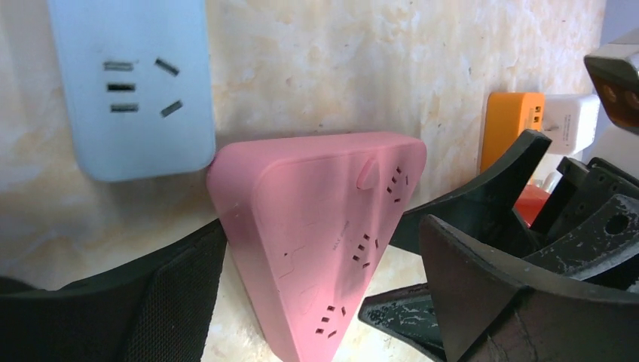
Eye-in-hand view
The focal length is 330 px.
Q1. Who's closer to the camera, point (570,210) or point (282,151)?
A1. point (282,151)

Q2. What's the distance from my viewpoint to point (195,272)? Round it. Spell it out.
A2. eleven centimetres

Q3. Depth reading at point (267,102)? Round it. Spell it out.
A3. sixteen centimetres

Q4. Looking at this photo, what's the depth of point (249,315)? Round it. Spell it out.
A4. eighteen centimetres

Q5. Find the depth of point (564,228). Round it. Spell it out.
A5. sixteen centimetres

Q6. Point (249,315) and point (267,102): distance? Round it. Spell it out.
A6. twelve centimetres

